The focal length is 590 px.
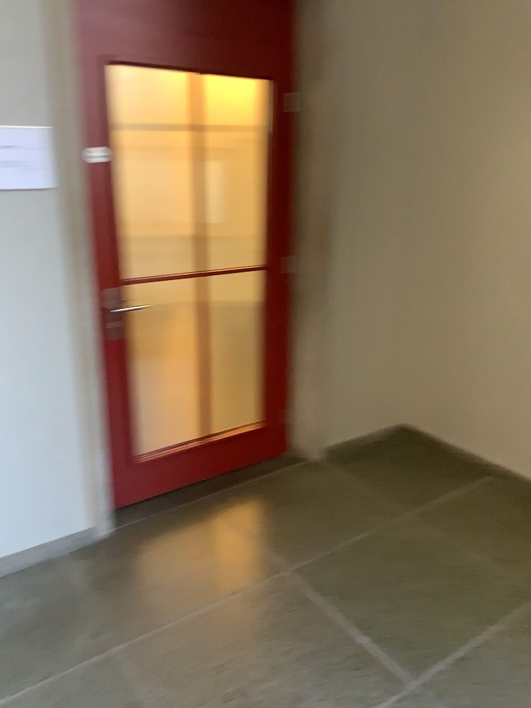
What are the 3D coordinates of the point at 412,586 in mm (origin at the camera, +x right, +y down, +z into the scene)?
(586, 953, 2334)

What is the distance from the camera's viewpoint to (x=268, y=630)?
210 cm

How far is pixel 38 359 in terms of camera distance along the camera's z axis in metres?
2.30

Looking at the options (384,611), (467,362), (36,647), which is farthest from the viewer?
(467,362)

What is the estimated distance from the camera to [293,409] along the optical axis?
3.21 metres

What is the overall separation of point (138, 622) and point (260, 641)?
0.45 meters

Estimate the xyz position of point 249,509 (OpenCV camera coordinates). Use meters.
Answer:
(-0.08, 0.79, 2.86)

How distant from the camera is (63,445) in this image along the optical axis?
96.6 inches

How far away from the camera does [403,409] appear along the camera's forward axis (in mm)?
3566

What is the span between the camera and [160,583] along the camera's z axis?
7.66 ft

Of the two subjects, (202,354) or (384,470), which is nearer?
(202,354)

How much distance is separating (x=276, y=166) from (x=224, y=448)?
1.49 metres

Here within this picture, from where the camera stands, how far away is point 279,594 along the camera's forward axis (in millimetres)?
2285

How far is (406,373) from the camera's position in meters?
3.50

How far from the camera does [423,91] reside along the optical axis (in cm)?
307

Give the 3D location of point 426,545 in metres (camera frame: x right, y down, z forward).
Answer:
(0.71, 0.88, 2.60)

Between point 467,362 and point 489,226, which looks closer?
point 489,226

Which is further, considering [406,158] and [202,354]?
[406,158]

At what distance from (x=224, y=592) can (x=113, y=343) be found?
117 cm

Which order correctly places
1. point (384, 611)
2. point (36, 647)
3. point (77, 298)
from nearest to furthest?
point (36, 647) → point (384, 611) → point (77, 298)

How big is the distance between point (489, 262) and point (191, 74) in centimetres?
167

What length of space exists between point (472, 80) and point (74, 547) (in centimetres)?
284

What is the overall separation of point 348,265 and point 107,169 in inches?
55.2
